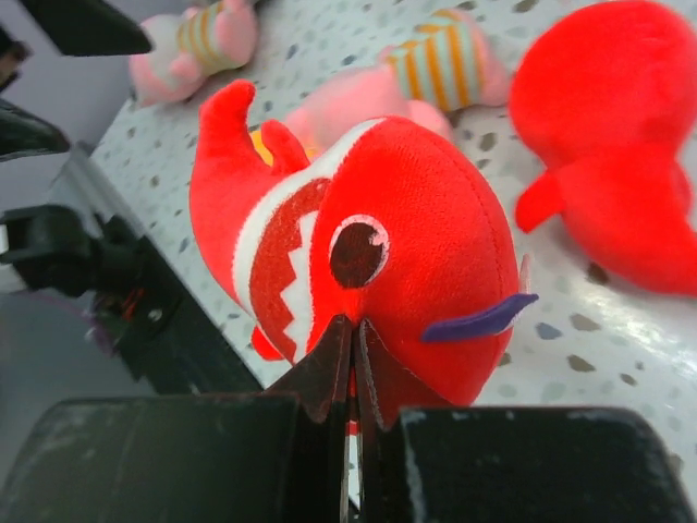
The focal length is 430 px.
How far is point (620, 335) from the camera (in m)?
0.31
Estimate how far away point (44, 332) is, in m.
0.63
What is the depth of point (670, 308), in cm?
29.9
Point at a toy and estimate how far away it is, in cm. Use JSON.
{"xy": [204, 43], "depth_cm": 50.1}
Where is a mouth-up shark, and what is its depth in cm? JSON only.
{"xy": [386, 231], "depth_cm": 13.8}
